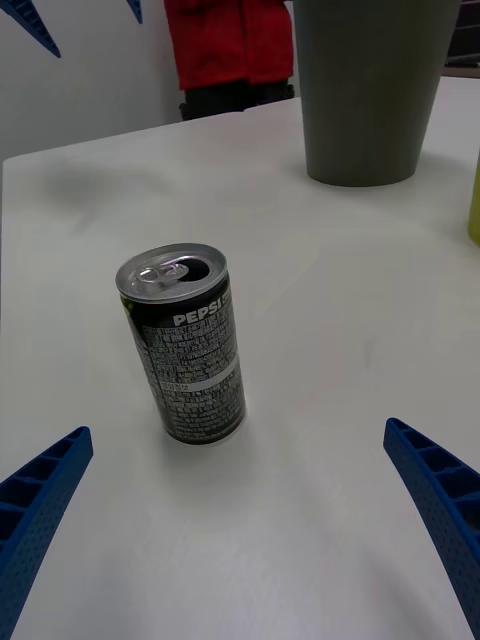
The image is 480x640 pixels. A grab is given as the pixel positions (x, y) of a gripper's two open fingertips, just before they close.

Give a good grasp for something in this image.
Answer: [[108, 334], [253, 306]]

